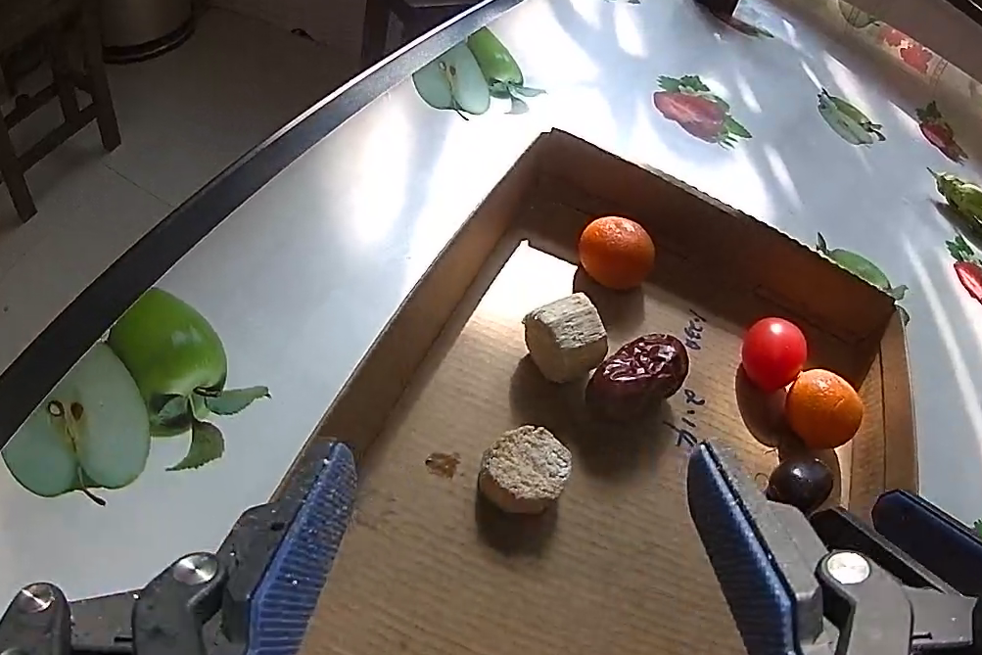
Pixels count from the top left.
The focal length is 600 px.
Operator: Turn this photo 90° to the right: does the red tomato at (771, 345) end up below or above the pale cut block at (565, 336)?
Robot: below
Operator: Which direction, right or left, in the image should the red tomato at (771, 345) be carried to place it onto the pale cut block at (565, 336)?
Robot: left
Operator: To centre the red date by trimming the frame, which side should I trim, right or left?
Robot: left
Operator: Should the camera pan right to bring the red date to the centre of the shot?
Robot: yes
